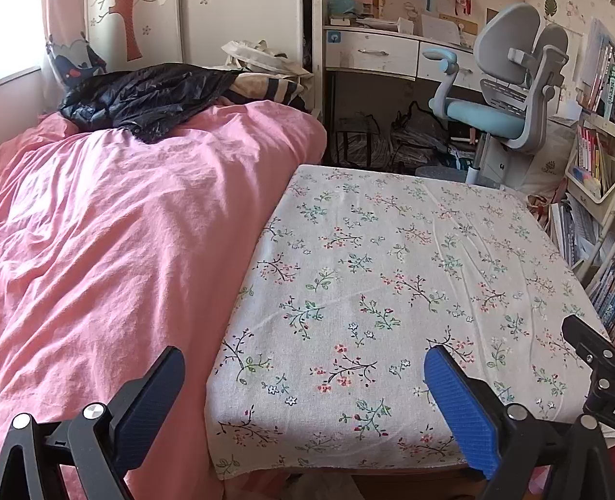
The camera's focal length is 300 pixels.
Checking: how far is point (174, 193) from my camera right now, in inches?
approximately 14.5 inches
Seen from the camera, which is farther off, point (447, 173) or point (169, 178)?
point (447, 173)
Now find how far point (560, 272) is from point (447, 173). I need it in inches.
approximately 39.7 inches
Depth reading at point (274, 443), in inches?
approximately 8.7 inches
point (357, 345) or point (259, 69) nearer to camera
point (357, 345)
